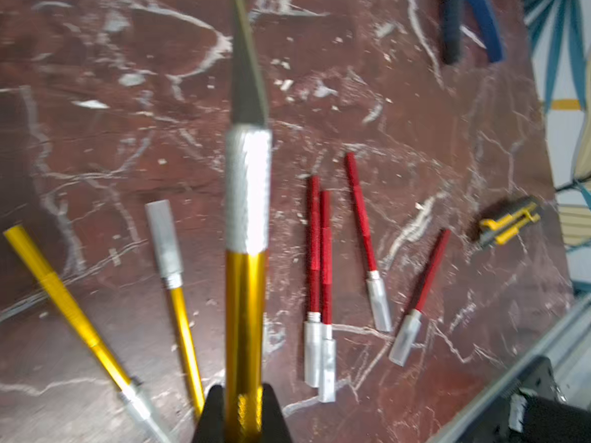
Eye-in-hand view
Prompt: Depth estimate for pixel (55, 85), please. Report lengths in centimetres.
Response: Estimated at 15.6 cm.

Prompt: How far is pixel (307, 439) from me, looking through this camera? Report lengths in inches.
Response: It's about 9.9 in away.

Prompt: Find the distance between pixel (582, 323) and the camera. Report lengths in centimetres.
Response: I'd say 61.1 cm.

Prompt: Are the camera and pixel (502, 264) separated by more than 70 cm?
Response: no

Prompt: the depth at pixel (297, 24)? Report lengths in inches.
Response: Roughly 10.6 in from the viewpoint.

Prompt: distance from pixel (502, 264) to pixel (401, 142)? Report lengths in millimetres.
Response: approx 220 mm

